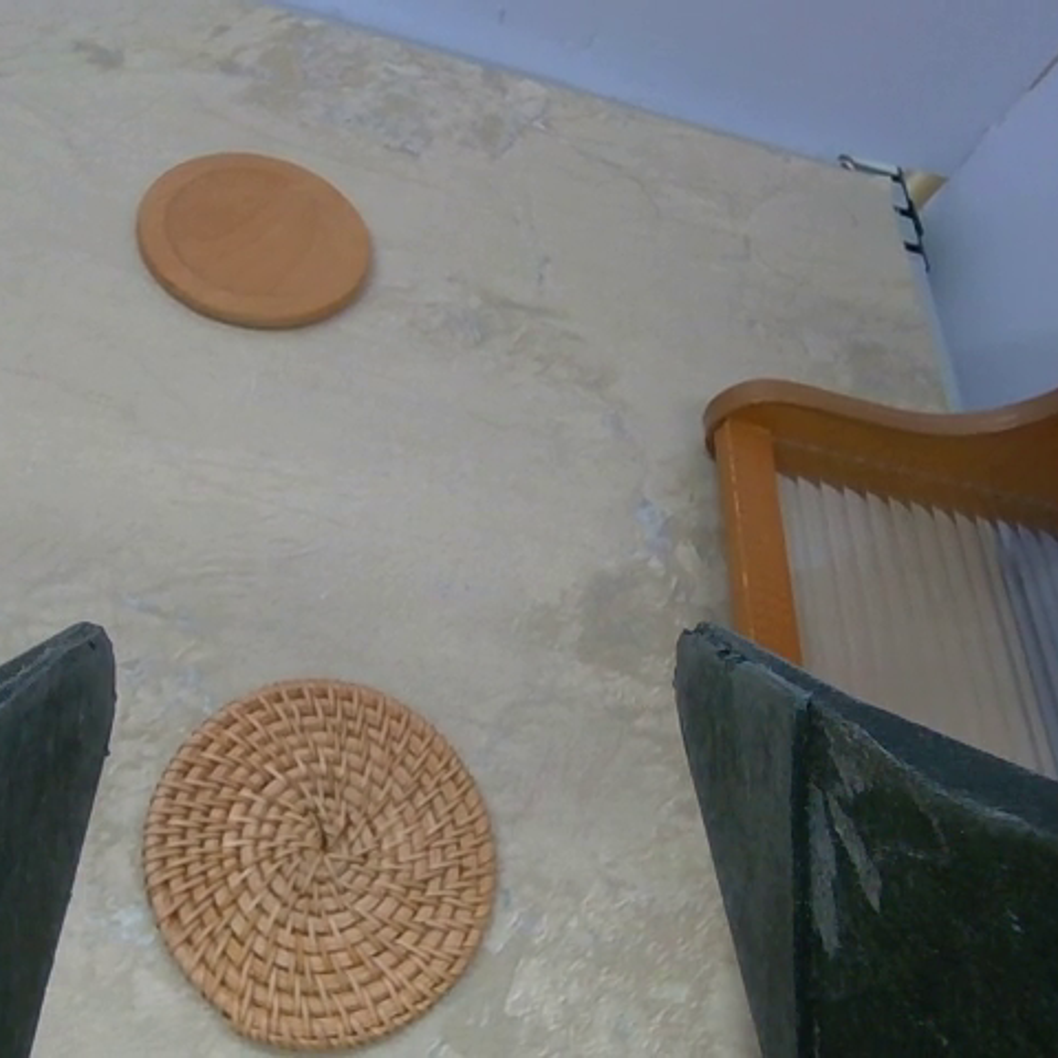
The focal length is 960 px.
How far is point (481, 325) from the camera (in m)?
0.386
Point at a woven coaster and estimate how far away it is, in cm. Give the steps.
Pixel: (318, 821)
Endpoints: (174, 955), (466, 769)
Apparent size = √((466 − 174)² + (955 − 769)²) = 346 px
Actual size ≈ 9.5 cm
Distance from the camera = focal length × actual size ÷ apparent size = 960 × 9.5 ÷ 346 = 26.4 cm
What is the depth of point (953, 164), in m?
0.542
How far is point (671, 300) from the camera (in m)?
0.422
